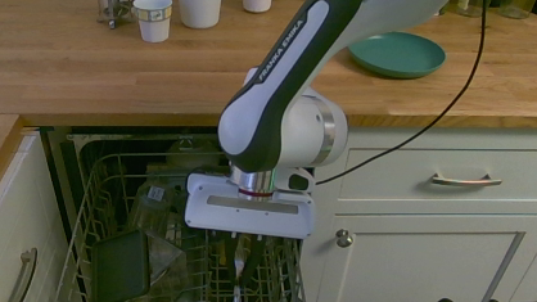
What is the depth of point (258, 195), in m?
0.76
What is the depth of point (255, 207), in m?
0.78
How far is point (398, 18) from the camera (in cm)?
54.1
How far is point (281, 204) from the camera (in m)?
0.78
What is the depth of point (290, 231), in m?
0.78
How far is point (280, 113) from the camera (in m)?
0.58
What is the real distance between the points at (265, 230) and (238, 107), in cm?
24.4
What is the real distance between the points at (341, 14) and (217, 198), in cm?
34.1
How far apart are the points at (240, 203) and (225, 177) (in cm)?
4.5
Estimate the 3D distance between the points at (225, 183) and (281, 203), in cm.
9.3
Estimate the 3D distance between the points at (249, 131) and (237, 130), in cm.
1.8
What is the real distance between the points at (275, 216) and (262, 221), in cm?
2.1
